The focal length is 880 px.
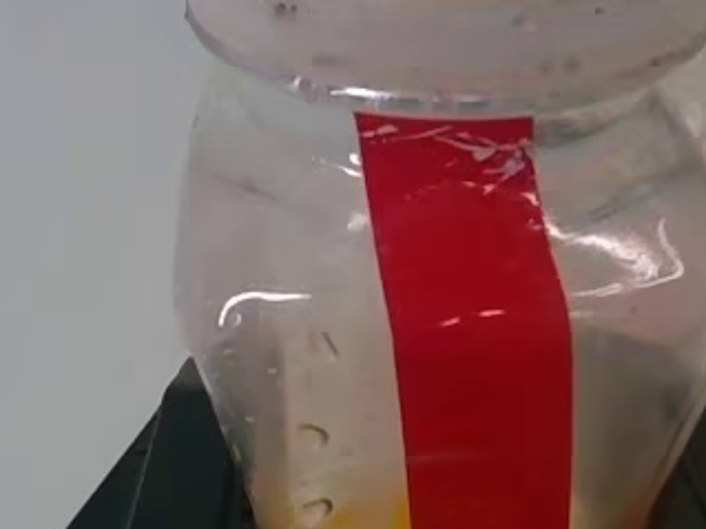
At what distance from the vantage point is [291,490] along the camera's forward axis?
6.7 centimetres

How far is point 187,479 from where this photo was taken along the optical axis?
0.219 feet

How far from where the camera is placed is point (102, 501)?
0.066 meters

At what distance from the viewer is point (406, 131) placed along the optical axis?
5.8 centimetres

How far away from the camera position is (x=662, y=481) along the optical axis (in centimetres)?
6.7

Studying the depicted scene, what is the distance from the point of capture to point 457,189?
6.4 centimetres
